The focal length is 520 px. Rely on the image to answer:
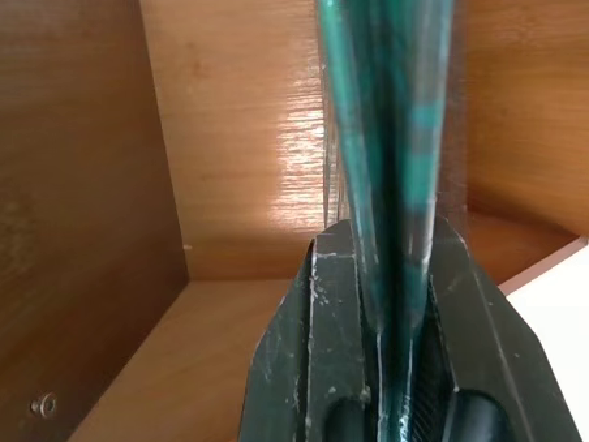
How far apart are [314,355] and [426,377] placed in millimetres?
17

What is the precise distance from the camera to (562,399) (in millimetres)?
59

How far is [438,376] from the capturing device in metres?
0.064

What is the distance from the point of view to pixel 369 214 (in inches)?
2.58

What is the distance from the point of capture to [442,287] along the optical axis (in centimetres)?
6.9

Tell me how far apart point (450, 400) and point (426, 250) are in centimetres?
1.9

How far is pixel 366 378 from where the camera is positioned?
0.061 m

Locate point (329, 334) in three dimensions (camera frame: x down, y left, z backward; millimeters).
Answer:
(14, -4, -65)

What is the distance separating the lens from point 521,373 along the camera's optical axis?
6.1 cm

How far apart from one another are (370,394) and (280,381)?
0.036ft

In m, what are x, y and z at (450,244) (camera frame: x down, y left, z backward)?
(0.004, -0.023, -0.076)

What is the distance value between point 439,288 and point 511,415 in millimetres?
18

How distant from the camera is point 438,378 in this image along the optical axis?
0.211ft

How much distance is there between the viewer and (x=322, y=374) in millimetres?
62

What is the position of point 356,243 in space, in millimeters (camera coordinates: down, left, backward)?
(3, -8, -68)

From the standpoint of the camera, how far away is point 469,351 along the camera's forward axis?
62 millimetres
